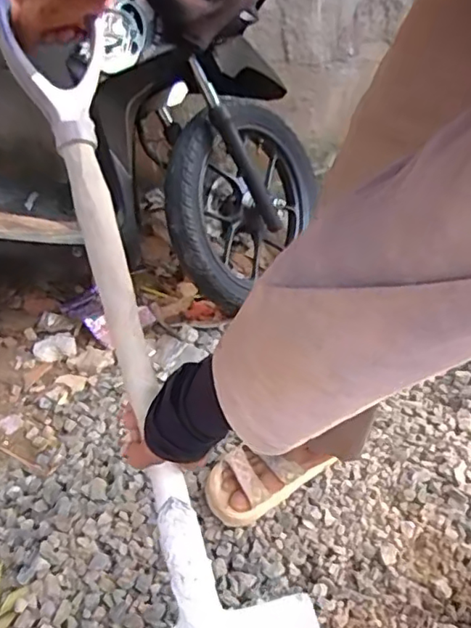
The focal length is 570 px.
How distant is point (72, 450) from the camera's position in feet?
3.668

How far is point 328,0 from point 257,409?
1458 mm

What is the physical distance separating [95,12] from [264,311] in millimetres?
459

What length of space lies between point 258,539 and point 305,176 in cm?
105.3

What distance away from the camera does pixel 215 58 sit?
1.245 m

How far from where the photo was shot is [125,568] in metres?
0.785

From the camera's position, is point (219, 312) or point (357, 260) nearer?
point (357, 260)

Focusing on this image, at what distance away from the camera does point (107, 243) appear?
600 mm

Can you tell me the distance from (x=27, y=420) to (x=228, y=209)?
69.7 centimetres

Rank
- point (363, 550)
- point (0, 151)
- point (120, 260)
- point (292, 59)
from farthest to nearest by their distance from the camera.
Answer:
point (0, 151)
point (292, 59)
point (363, 550)
point (120, 260)

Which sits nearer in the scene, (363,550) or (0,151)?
(363,550)

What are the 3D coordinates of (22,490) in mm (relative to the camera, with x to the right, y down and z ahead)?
(-403, 333, 1016)

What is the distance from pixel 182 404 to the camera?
534 mm

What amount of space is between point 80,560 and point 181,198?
0.780 m

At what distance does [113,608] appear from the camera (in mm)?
738

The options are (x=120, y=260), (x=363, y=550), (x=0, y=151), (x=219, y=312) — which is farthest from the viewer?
(x=0, y=151)

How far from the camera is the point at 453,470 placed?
947 millimetres

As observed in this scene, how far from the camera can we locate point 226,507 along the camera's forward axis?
871 millimetres

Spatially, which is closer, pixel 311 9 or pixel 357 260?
pixel 357 260

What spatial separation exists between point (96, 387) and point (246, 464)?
0.553 m

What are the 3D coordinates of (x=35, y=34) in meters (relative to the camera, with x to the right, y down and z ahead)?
(-0.209, -0.285, 0.615)

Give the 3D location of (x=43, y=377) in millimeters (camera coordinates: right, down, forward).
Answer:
(-466, 153, 1337)

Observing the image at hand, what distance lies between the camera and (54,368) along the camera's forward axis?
1364 mm
